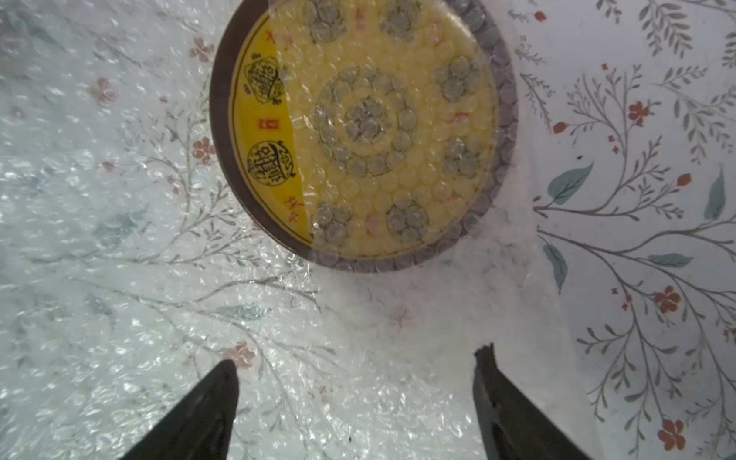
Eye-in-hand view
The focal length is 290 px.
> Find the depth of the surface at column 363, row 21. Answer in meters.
0.16 meters
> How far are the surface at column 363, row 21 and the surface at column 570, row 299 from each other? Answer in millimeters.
192 millimeters
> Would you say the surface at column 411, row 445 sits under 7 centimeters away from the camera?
No
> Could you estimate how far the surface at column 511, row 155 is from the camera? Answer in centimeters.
17 centimeters
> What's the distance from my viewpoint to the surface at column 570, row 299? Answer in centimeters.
18 centimeters
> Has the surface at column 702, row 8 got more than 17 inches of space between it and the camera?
No
